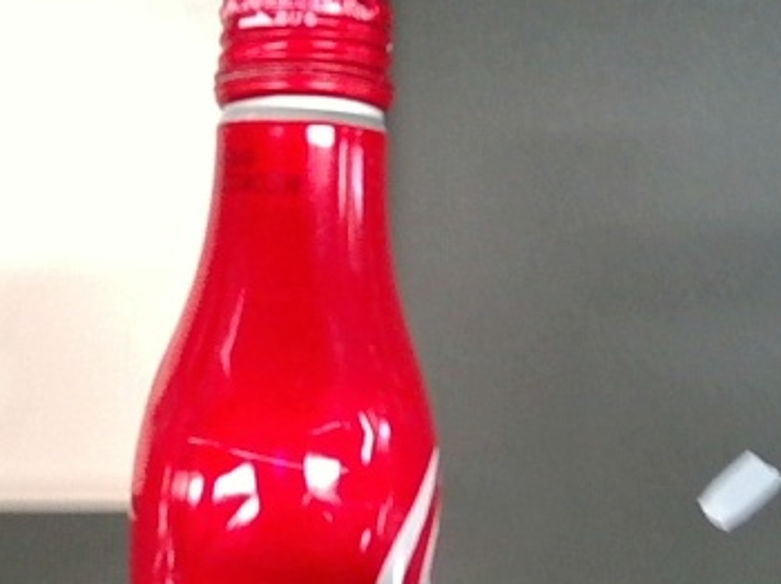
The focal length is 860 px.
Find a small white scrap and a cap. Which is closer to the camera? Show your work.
Small white scrap: pixel (741, 489), depth ≈ 33.0 cm
Cap: pixel (302, 23), depth ≈ 12.2 cm
Depths: 12.2 < 33.0
Closer to the camera: cap
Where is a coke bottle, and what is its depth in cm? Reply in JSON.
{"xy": [284, 489], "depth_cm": 11.6}
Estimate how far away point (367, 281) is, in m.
0.12
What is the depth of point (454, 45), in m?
0.29
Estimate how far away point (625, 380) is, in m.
0.32
